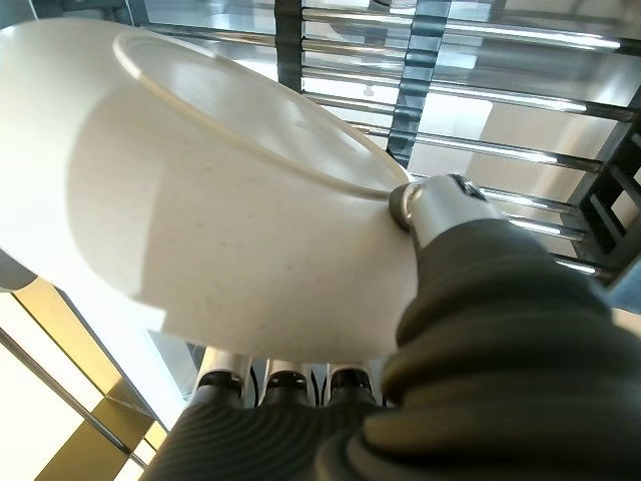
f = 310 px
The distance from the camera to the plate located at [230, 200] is three inches.
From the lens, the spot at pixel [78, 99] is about three inches away.
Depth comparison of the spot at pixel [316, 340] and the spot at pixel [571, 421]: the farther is the spot at pixel [316, 340].
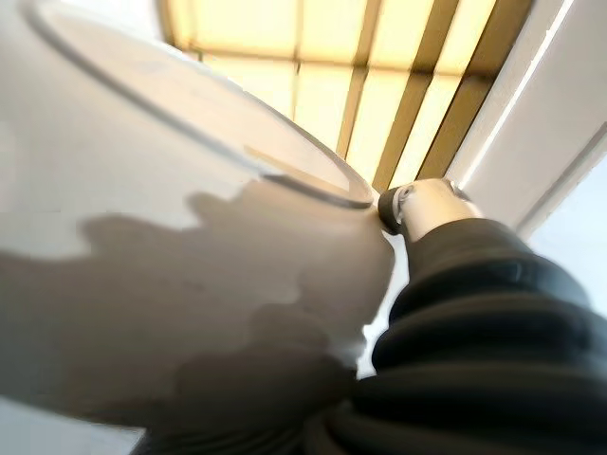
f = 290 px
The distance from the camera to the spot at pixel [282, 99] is twenty-five inches.
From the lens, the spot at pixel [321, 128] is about twenty-seven inches away.
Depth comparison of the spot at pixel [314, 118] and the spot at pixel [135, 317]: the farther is the spot at pixel [314, 118].
